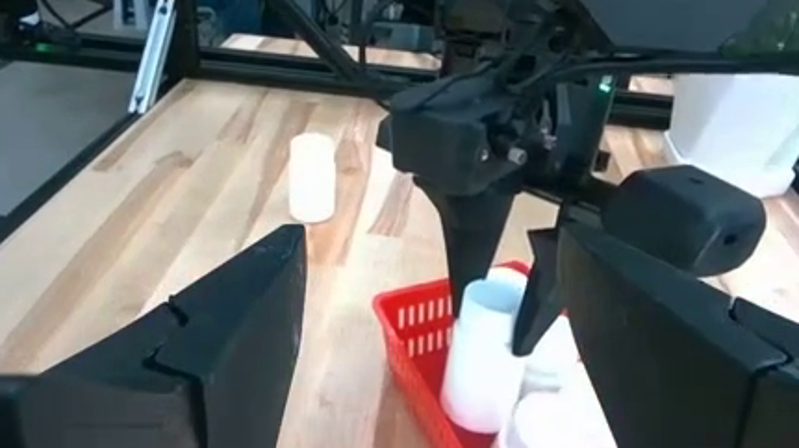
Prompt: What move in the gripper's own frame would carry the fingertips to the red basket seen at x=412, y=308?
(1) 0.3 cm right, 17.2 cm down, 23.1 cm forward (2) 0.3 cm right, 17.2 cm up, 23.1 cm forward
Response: 1

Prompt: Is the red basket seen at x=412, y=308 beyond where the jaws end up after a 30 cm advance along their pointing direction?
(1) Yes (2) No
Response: 2

